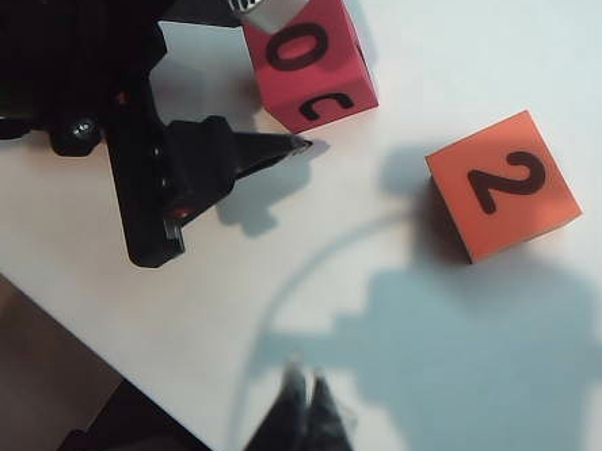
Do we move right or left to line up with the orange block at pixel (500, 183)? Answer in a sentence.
Relative to my fingers, the orange block at pixel (500, 183) is on my right.
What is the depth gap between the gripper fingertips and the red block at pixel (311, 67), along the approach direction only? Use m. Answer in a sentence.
Along the tool axis, the red block at pixel (311, 67) sits beyond the tool tip by 0.211 metres.
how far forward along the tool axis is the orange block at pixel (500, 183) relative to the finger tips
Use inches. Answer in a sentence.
The fingertips would come level with the orange block at pixel (500, 183) after a forward move of 6.4 inches.
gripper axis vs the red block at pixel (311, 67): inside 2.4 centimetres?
no
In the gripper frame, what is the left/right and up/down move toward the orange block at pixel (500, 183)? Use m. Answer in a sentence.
The sideways and vertical offset from the gripper's axis to the orange block at pixel (500, 183) is 0.065 metres right and 0.070 metres down.
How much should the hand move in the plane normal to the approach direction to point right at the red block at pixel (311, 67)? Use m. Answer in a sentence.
In gripper coordinates, pointing the fingers straight at the red block at pixel (311, 67) calls for a shift of 0.022 metres left and 0.037 metres down.
